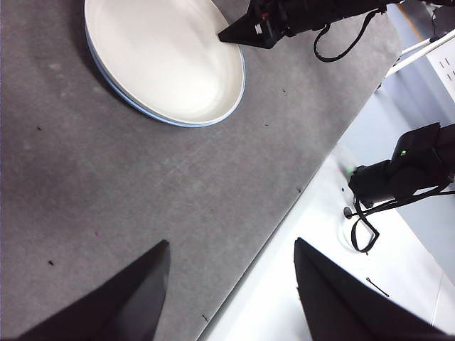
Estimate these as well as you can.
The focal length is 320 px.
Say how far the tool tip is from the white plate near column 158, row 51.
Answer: 33.1 cm
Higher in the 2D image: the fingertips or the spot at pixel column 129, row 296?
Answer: the fingertips
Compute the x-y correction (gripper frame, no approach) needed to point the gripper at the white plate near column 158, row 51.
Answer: left 9.0 cm / up 6.9 cm
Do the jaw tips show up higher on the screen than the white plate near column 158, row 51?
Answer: no
